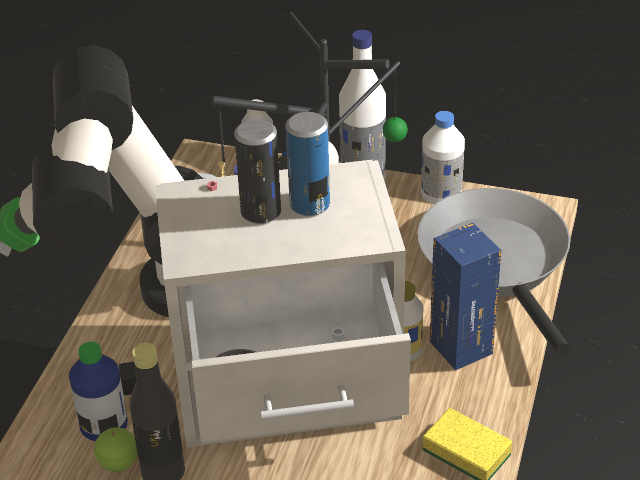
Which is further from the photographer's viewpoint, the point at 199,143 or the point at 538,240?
the point at 199,143

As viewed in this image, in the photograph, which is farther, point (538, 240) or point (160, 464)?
point (538, 240)

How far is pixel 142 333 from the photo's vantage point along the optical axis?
206.1cm

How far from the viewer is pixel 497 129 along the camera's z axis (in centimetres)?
360.9

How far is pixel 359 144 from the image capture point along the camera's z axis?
2217 mm

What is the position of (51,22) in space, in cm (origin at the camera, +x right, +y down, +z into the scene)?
(-80.6, -65.3, 407.8)

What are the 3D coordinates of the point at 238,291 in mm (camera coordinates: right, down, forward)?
(-107, 68, 1786)

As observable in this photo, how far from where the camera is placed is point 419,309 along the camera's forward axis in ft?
6.407

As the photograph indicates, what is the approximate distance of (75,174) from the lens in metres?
1.790

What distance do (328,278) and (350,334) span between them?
82mm

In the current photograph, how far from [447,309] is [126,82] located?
21.78 inches

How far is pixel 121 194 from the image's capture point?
11.283ft

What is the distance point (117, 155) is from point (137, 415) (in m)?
0.378

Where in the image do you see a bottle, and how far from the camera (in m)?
(442, 159), 2.213 m

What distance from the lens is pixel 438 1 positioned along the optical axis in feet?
13.496

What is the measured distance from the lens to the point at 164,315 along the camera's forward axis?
6.830 feet

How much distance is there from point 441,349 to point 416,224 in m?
0.302

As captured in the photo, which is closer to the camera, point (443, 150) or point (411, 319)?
point (411, 319)
